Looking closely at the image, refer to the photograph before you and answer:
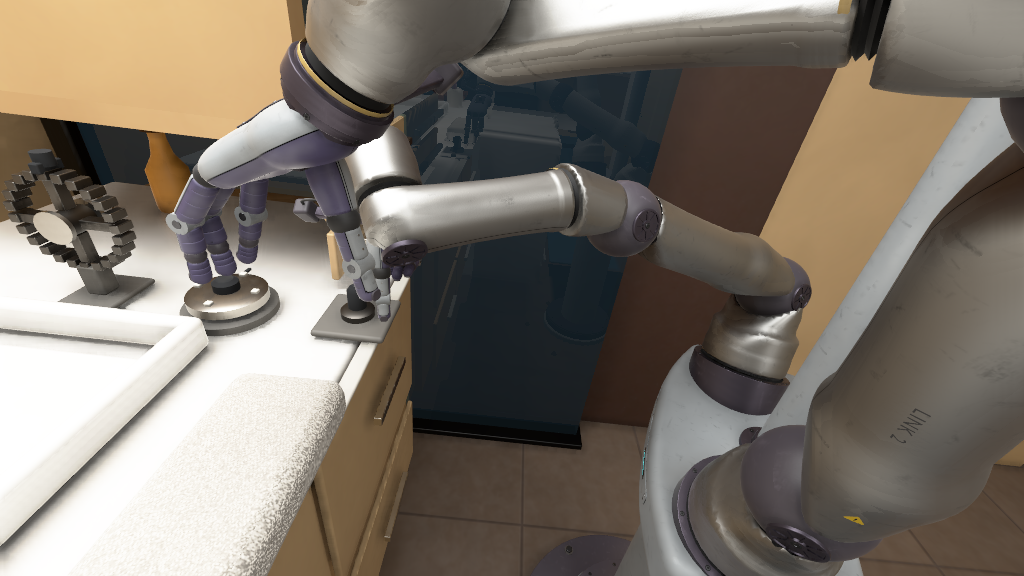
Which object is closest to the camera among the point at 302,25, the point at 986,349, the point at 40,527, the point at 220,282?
the point at 986,349

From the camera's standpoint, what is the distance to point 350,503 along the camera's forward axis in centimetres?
75.3

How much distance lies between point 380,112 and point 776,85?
1.151m

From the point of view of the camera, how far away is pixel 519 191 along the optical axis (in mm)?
431

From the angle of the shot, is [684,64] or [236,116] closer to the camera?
[684,64]

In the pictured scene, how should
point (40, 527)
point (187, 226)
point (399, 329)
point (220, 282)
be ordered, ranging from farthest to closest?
point (399, 329) → point (220, 282) → point (40, 527) → point (187, 226)

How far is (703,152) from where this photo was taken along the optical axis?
113.3 centimetres

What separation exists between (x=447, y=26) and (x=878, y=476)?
0.366 meters

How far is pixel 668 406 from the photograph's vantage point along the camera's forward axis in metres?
0.687

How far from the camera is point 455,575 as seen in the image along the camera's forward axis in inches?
46.07

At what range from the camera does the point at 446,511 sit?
1320 mm

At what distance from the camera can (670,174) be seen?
45.96 inches

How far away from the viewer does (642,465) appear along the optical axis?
25.21 inches

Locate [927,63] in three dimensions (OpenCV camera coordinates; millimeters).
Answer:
(140, -75, 141)

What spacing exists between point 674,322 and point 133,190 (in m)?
1.563

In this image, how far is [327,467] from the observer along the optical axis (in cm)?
61.8

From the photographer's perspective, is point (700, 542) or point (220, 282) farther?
point (220, 282)

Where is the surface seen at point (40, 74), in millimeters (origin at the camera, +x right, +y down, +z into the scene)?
(-628, -284, 557)

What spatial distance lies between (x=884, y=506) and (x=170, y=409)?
686 millimetres

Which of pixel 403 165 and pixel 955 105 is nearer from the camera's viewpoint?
pixel 403 165

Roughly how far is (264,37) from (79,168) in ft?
3.208

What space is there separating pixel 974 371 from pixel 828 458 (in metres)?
0.123

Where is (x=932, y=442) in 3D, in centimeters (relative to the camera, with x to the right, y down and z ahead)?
(23.0, 8.5, 22.9)
